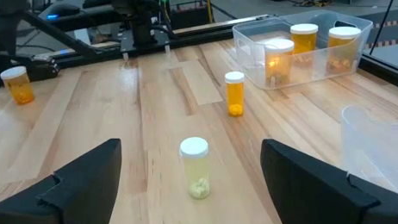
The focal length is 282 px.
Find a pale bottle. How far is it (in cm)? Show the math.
Position in the image: (194, 166)
Edge pixels: (185, 167), (209, 167)
Size in the image = 209 − 185 = 24 px
Physical size ≈ 2.4 cm
Depth = focal length × physical size / size in the image = 282 × 2.4 / 24 = 28.2 cm
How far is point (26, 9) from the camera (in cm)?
51.7
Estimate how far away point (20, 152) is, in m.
0.415
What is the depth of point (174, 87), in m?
0.538
